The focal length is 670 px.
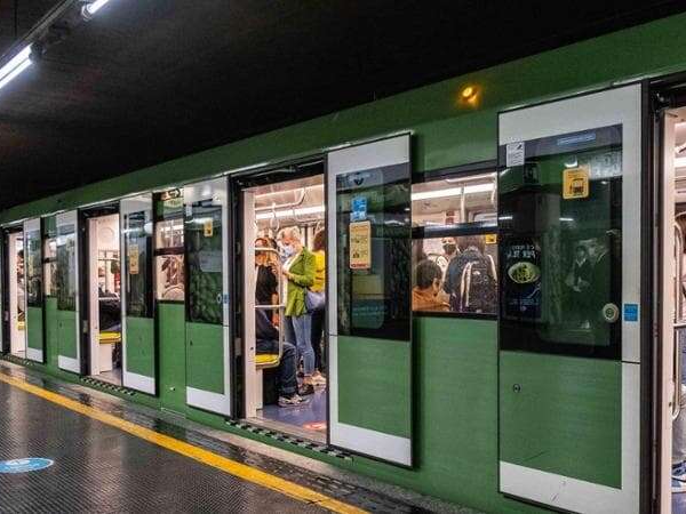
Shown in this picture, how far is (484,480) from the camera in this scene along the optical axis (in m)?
3.86

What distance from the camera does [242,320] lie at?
589 centimetres

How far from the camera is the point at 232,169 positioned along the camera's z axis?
5.84 m

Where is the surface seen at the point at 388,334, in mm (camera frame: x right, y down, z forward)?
(291, 502, 4385)

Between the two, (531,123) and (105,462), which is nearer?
(531,123)

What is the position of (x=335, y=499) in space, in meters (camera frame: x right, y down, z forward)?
(-0.05, 1.50, 4.14)

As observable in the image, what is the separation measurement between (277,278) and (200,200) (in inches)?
63.5

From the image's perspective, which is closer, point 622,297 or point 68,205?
point 622,297

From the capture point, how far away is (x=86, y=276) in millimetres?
8602

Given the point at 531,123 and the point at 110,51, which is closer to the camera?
the point at 531,123

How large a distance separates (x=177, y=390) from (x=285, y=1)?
4.10m

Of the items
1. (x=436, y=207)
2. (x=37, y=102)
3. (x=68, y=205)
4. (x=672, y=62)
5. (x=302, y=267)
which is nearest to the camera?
(x=672, y=62)

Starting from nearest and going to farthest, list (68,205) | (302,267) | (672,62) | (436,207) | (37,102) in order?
(672,62), (436,207), (37,102), (302,267), (68,205)

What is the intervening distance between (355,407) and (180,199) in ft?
10.2

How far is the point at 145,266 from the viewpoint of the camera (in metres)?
7.15

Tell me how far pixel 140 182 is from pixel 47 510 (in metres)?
4.26

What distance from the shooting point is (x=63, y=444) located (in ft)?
18.0

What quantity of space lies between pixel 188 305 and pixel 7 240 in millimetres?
6626

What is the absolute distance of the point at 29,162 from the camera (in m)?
9.04

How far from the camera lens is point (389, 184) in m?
4.39

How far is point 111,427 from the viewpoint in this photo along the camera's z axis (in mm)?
6128

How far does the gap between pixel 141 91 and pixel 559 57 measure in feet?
12.1

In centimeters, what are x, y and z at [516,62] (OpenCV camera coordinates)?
(96, -108, 379)
